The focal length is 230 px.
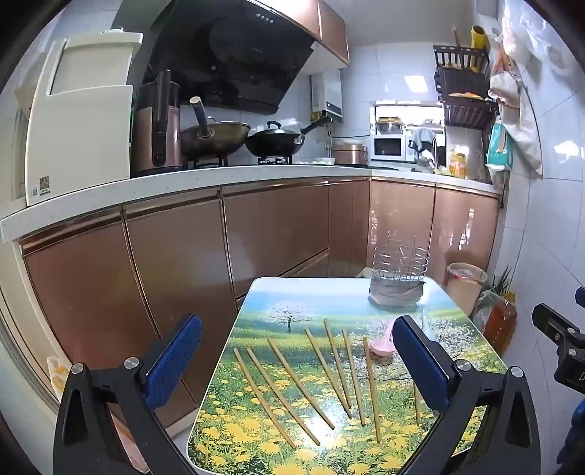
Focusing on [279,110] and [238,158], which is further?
[279,110]

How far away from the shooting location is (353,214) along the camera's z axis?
123.9 cm

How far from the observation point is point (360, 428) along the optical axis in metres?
0.238

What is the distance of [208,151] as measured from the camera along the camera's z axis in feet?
2.309

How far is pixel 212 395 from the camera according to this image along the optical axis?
0.292 meters

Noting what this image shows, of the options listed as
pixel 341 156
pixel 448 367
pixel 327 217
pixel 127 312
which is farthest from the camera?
pixel 341 156

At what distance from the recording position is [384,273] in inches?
20.79

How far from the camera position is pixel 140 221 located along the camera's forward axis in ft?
1.246

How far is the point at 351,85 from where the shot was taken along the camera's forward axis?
1673 millimetres

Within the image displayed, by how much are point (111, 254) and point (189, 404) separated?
1.720 feet

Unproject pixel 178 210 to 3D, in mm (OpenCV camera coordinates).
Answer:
(-265, -85, 449)

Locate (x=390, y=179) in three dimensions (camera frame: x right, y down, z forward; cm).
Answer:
(60.1, -44.3, 131.5)

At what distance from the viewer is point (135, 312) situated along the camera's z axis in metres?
0.392

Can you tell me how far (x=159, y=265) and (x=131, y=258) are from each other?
7.2 centimetres

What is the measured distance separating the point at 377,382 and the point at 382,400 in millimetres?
41

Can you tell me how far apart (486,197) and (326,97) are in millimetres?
1389

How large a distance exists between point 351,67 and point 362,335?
2.282 m

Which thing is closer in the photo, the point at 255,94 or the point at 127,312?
the point at 127,312

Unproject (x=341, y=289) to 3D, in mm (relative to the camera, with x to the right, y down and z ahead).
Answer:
(126, 116, 626)

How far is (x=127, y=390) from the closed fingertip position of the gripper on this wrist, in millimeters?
101

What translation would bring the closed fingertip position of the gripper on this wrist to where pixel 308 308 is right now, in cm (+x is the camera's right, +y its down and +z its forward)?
(2.8, 11.3, 41.4)

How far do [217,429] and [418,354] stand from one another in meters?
0.315

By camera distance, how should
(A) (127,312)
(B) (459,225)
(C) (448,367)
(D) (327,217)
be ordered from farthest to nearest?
(B) (459,225), (D) (327,217), (A) (127,312), (C) (448,367)

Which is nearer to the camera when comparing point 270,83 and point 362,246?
point 270,83

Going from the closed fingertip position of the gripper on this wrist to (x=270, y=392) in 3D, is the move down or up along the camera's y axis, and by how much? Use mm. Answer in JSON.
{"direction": "down", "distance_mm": 199}

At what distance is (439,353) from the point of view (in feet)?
0.234

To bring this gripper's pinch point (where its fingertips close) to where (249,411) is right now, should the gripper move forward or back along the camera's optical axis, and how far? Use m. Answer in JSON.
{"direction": "forward", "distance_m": 0.142}
